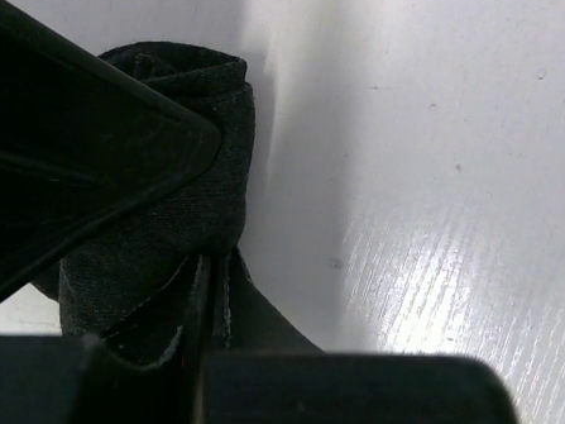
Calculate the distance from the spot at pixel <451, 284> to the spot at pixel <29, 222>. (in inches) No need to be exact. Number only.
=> 4
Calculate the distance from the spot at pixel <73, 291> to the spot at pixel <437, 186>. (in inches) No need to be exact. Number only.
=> 4
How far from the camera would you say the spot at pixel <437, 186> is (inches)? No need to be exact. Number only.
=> 6
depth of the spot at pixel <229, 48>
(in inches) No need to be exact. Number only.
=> 6
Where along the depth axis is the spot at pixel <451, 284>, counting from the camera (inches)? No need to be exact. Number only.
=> 6
